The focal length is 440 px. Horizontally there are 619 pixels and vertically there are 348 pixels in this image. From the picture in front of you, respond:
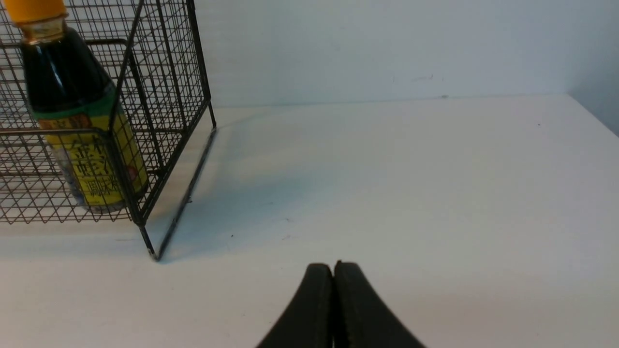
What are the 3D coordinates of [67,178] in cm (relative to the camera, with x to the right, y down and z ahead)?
(-18.1, -0.3, 31.9)

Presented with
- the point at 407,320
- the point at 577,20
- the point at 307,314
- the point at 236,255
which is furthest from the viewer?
the point at 577,20

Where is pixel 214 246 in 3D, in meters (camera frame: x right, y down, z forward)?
(-0.086, 0.054, 0.363)

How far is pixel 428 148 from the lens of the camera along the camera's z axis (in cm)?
49.1

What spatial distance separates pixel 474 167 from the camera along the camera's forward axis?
45.5 cm

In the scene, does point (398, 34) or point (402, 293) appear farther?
point (398, 34)

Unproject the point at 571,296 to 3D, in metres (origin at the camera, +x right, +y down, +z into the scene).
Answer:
(0.178, 0.081, 0.310)

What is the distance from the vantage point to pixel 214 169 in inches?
18.39

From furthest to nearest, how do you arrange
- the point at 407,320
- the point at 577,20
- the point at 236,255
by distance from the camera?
the point at 577,20 > the point at 236,255 > the point at 407,320

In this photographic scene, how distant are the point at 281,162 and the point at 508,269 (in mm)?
248

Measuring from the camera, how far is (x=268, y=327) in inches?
11.57

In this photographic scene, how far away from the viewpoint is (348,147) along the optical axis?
1.634 ft

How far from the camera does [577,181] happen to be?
430 millimetres

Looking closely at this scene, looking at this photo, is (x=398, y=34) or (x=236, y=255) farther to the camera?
(x=398, y=34)

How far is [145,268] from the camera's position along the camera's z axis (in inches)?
13.59

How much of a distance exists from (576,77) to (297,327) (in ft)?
2.063

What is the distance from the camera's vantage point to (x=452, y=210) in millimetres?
397

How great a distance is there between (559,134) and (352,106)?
0.252m

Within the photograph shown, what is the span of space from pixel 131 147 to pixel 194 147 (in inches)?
7.07

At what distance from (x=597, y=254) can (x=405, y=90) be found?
0.321 m

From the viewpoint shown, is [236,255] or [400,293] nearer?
[400,293]

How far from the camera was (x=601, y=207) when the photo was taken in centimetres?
39.5

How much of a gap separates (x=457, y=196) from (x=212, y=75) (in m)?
0.348
